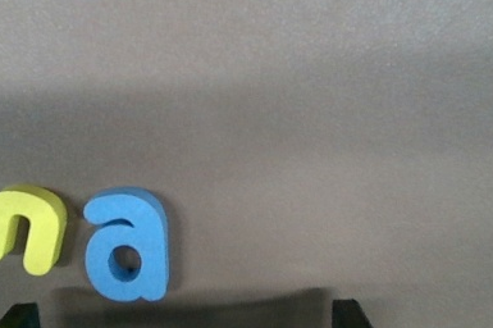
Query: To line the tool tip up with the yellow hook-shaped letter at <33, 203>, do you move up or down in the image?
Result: up
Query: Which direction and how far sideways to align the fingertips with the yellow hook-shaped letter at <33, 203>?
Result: 1.7 inches to the left
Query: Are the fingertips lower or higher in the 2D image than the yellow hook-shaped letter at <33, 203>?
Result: lower
